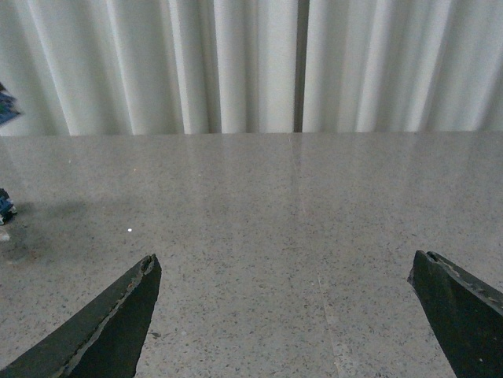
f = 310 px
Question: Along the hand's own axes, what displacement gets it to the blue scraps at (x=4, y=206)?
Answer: 32.8 cm to the left, 14.6 cm down, 26.0 cm forward

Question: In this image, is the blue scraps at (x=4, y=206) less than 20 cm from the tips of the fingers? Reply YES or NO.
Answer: NO

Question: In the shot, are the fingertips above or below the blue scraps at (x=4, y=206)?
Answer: below

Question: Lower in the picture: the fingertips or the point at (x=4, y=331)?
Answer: the point at (x=4, y=331)

